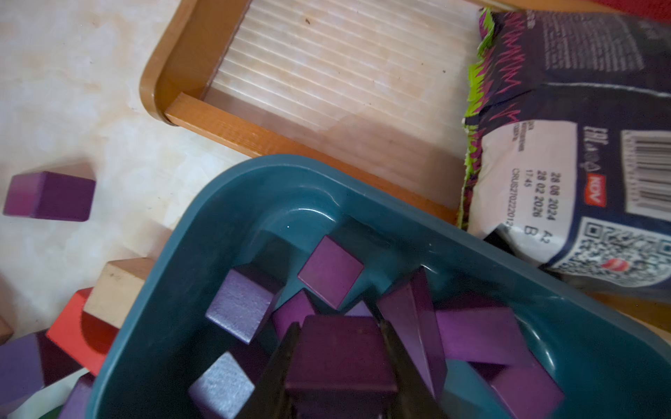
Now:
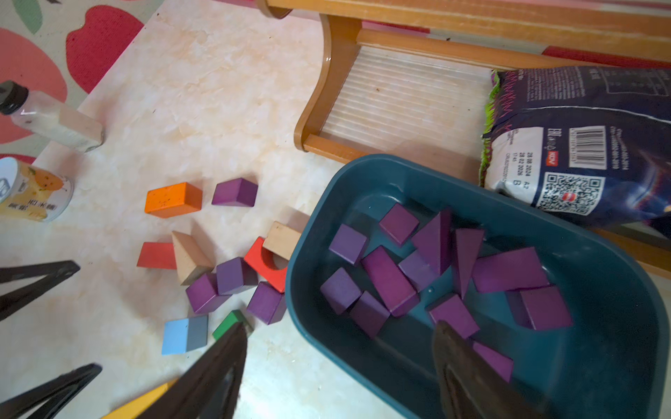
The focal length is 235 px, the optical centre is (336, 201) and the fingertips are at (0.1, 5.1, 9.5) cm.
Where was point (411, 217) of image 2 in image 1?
[350, 261]
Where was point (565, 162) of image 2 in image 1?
[618, 201]
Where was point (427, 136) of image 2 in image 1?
[382, 110]
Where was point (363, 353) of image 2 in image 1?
out of view
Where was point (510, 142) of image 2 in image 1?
[519, 145]
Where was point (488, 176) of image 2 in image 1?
[477, 202]
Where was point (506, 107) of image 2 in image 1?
[509, 75]
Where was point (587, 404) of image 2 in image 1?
out of view
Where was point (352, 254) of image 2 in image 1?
[248, 325]
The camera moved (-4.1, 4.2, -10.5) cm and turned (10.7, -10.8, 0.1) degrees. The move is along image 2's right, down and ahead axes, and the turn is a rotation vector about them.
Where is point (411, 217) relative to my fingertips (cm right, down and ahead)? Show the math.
Same point in image 1: (350, 261)
Lens distortion: small
With the camera's turn undone = (350, 261) rotated by (-10.7, 10.8, -0.1) degrees = (398, 314)
Disparity in y = 314 − 217 = 97 px
Pixels from centre = 314 − 201 = 113 px
Depth = (focal length × move down − pixels from centre × move ahead) / disparity = (235 × 4.2 − 113 × (-10.5)) / 97 = (987 − (-1186.5)) / 97 = 2173.5 / 97 = 22.4 cm
Right of the camera ≈ 7.1 cm
Down from the camera ≈ 1.4 cm
From the fingertips = (right, down, depth) − fingertips = (7.1, 1.4, 22.4) − (0.1, 5.1, 9.5) = (7.0, -3.7, 12.9) cm
Between the fingers? no
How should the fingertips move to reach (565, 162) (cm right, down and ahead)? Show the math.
Same point in image 1: (618, 201)
Lens distortion: small
With the camera's turn undone = (618, 201) rotated by (-10.7, 10.8, -0.1) degrees = (769, 252)
Disparity in x = 769 − 565 = 204 px
Pixels from centre = 769 − 336 = 433 px
Depth = (focal length × move right − pixels from centre × move ahead) / disparity = (235 × (-4.1) − 433 × (-10.5)) / 204 = (-963.5 − (-4546.5)) / 204 = 3583 / 204 = 17.6 cm
Right of the camera ≈ 17.1 cm
Down from the camera ≈ -2.7 cm
From the fingertips = (right, down, depth) − fingertips = (17.1, -2.7, 17.6) − (0.1, 5.1, 9.5) = (17.0, -7.8, 8.1) cm
Between the fingers? no
